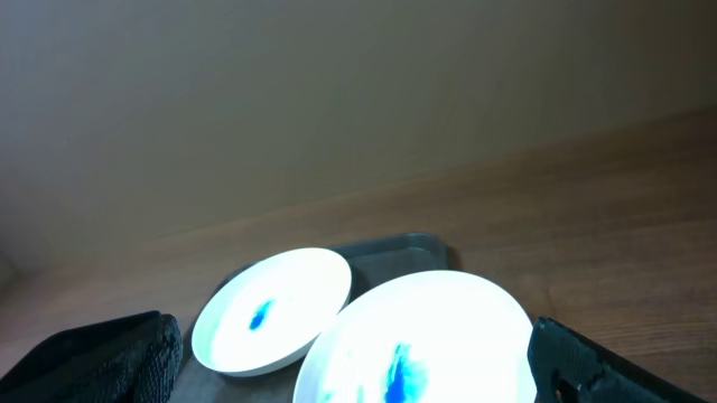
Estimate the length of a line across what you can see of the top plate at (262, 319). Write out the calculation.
Real span ≈ 17.6 cm
Edge pixels: (214, 370), (332, 252)
Apparent span = √((332 - 214)² + (370 - 252)²) = 167 px
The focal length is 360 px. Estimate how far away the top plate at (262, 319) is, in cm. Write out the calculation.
Distance from the camera = focal length · real span / apparent span = 360 · 17.6 / 167 = 37.9 cm
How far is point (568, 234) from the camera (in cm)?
37.4
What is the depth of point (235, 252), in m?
0.59
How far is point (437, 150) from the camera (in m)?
0.60
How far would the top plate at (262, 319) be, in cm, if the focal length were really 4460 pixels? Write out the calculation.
Distance from the camera = focal length · real span / apparent span = 4460 · 17.6 / 167 = 470.0 cm
